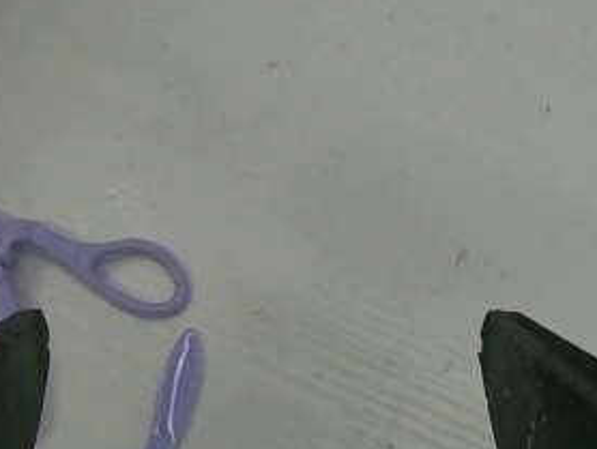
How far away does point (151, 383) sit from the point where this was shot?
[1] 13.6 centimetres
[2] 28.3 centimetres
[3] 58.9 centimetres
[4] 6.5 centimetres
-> [2] 28.3 centimetres
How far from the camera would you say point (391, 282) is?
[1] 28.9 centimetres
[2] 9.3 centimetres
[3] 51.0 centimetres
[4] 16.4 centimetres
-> [1] 28.9 centimetres
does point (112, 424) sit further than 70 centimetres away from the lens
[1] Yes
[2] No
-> [2] No
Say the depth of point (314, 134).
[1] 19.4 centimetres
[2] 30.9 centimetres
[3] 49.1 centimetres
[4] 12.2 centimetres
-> [2] 30.9 centimetres
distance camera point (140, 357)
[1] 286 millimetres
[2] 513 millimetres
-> [1] 286 millimetres
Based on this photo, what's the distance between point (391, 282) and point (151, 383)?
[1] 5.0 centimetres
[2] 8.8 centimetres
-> [2] 8.8 centimetres
